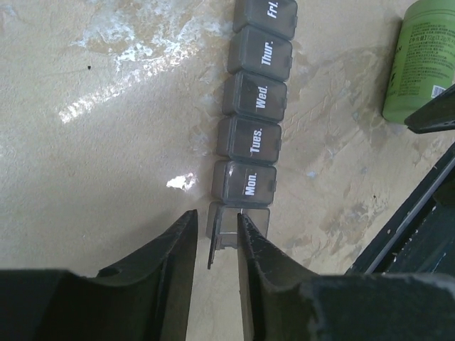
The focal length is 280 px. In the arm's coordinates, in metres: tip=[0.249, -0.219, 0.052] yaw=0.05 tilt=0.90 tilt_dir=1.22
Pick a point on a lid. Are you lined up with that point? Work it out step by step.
Lid: at (212, 239)
Going straight down, the gripper lands at: (191, 207)
Gap right in the picture ≈ 0.011 m
Gap up in the picture ≈ -0.021 m
Picture right, in the arm's axes = (cos(yaw), sin(yaw)) = (cos(0.05), sin(0.05)) = (0.999, 0.050)
Picture up, in the arm's axes = (-sin(yaw), cos(yaw)) = (-0.050, 0.999)
Move = gap right × picture right + gap up × picture up = 0.011 × (0.999, 0.050) + (-0.021) × (-0.050, 0.999) = (0.012, -0.020) m
Goal = tip + move = (0.249, -0.219) + (0.012, -0.020) = (0.261, -0.239) m
Length of the move = √(0.012² + (-0.020)²) = 0.023 m
Lined up (within 0.02 m)? 0.023 ≥ 0.02, so no
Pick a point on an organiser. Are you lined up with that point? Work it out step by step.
Organiser: at (252, 138)
Going straight down, the gripper lands at: (191, 207)
Gap right in the picture ≈ 0.033 m
Gap up in the picture ≈ 0.045 m
Picture right, in the arm's axes = (cos(yaw), sin(yaw)) = (cos(0.05), sin(0.05)) = (0.999, 0.050)
Picture up, in the arm's axes = (-sin(yaw), cos(yaw)) = (-0.050, 0.999)
Move = gap right × picture right + gap up × picture up = 0.033 × (0.999, 0.050) + 0.045 × (-0.050, 0.999) = (0.031, 0.047) m
Goal = tip + move = (0.249, -0.219) + (0.031, 0.047) = (0.280, -0.172) m
Length of the move = √(0.031² + 0.047²) = 0.056 m
Lined up (within 0.02 m)? 0.056 ≥ 0.02, so no
